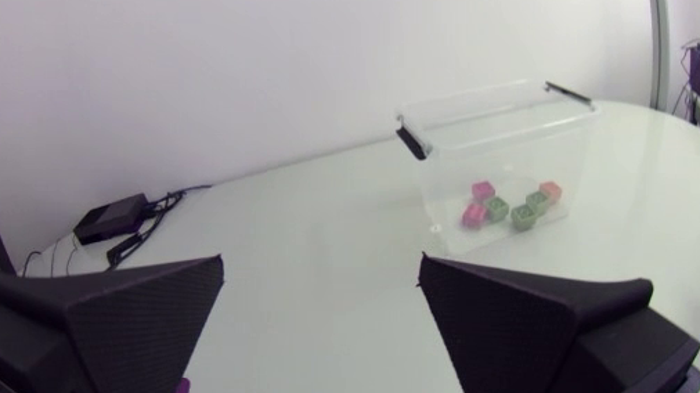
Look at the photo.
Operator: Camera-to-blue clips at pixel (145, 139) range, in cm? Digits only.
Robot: Not in view
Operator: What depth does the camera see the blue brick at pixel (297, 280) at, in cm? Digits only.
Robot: Not in view
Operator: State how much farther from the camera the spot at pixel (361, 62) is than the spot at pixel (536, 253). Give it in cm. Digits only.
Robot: 29.9
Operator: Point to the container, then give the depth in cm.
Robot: (500, 139), 30.9 cm
